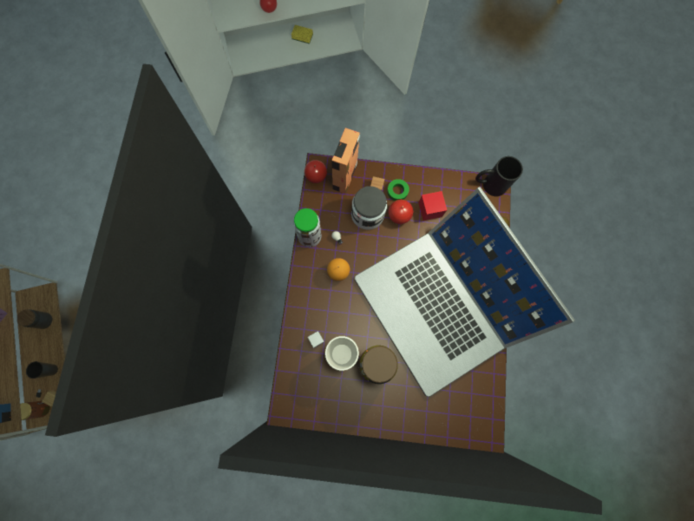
The range from the camera to the cube located at [432, 206] is 114.9 centimeters.
The distance from the spot at pixel [434, 343] to the cube located at [432, 206] is 35.5 centimeters.
From where the picture was taken, the cup located at [342, 352] is about 110.4 centimeters away.
The distance from the camera to the box located at [345, 160] is 104.3 centimeters.
The difference in camera distance, the spot at pixel [499, 57] minus the spot at pixel [449, 220], is 119.3 centimeters.
The spot at pixel [406, 359] sits 109.6 centimeters from the camera.
